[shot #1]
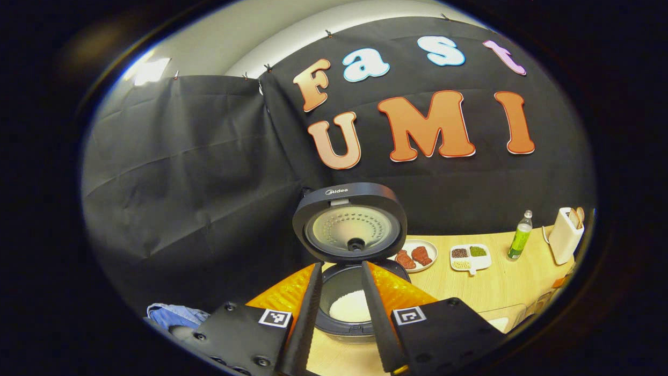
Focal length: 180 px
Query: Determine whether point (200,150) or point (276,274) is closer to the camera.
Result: Point (200,150), by the look of it.
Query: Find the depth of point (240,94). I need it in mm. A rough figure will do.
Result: About 829 mm from the camera.
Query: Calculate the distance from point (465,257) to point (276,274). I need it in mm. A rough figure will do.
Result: Estimated: 1005 mm.
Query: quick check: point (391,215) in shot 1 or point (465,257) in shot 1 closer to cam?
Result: Point (391,215) in shot 1, by the look of it.
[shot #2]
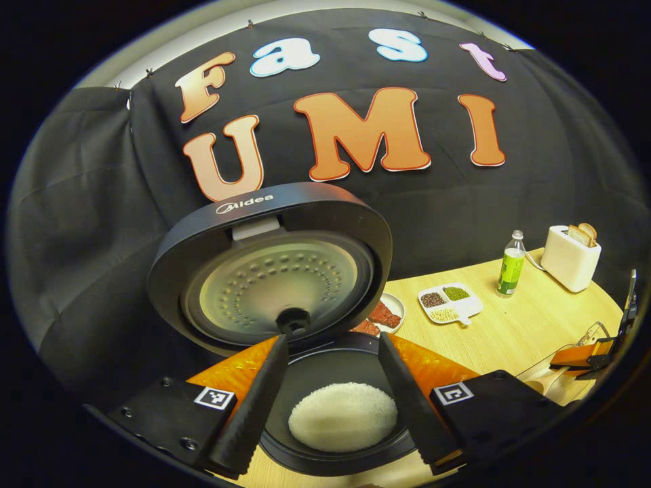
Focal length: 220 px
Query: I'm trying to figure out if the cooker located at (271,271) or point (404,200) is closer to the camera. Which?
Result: The cooker located at (271,271) is nearer the lens.
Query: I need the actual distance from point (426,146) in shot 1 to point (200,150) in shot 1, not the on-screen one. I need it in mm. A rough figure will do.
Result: Around 971 mm, point to point.
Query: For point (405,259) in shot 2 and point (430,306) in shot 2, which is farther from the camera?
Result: It would be point (405,259) in shot 2.
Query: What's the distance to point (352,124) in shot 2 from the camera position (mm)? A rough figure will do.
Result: It's roughly 499 mm from the lens.
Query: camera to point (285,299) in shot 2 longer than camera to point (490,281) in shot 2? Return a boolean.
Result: false
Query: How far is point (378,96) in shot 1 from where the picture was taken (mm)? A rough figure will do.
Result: 620 mm from the camera.
